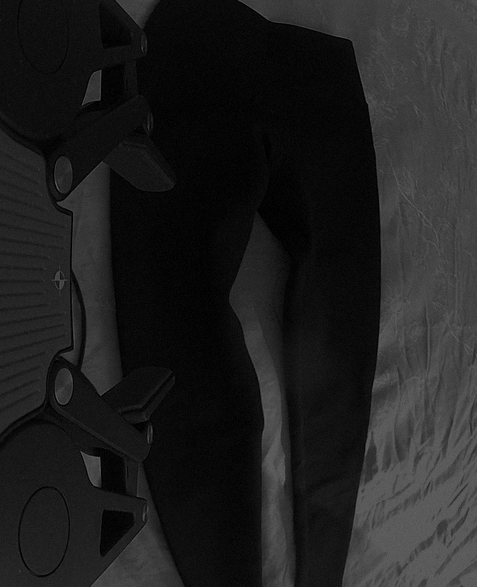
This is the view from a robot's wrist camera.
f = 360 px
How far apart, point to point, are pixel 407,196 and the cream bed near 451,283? The distance is about 17.6 cm.
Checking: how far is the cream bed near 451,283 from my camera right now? 52.0 cm or so.
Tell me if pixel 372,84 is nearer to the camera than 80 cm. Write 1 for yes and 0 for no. 1
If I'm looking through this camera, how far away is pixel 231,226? The camera is 31.1 cm from pixel 231,226.
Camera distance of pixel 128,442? Looks like 8.8 cm.
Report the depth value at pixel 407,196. Close to 46.9 cm.
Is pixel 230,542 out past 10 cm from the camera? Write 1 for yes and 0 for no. 1
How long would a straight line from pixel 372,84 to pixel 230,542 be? That's roughly 65.6 cm.
